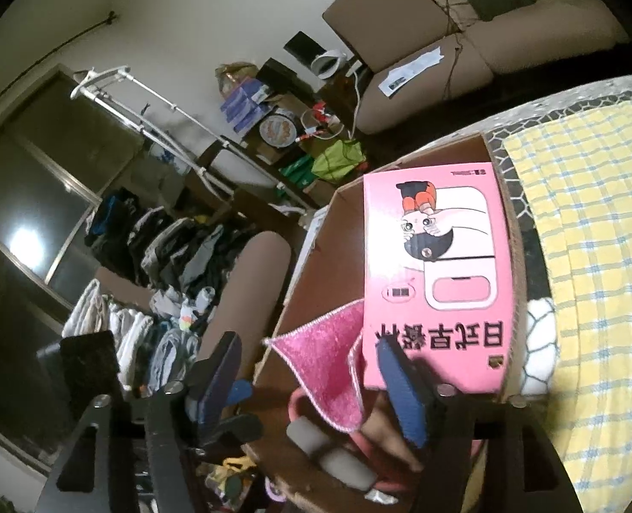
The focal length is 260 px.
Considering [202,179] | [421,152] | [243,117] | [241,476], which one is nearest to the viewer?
[421,152]

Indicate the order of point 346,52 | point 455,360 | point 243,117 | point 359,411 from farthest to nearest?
point 243,117
point 346,52
point 359,411
point 455,360

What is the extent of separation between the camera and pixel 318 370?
7.46 inches

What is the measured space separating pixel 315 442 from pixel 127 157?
1.81 metres

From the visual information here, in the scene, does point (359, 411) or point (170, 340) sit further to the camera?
point (170, 340)

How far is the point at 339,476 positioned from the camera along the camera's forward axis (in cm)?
15.5

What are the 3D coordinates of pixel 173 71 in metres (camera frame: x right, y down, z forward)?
(-1.043, -1.409, 1.395)

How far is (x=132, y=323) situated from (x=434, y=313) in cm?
83.9

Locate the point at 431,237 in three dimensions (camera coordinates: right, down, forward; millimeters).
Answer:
(73, -12, 156)

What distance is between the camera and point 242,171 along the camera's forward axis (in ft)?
5.13

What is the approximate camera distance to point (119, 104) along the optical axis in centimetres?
77.6

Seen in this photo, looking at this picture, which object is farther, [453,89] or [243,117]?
[243,117]

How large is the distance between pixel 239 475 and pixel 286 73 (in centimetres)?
209.0

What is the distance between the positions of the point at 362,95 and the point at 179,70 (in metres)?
1.44

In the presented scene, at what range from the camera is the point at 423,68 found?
28.79 inches

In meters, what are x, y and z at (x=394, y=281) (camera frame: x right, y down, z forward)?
(0.050, 0.016, 0.162)

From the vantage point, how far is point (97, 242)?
0.77 m

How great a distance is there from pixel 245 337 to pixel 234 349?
672 mm

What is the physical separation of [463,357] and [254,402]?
0.18 meters

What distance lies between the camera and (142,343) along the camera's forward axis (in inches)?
25.26

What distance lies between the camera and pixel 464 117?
76.7cm

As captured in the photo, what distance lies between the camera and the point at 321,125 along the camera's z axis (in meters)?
1.26

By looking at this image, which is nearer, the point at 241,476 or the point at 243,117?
the point at 241,476
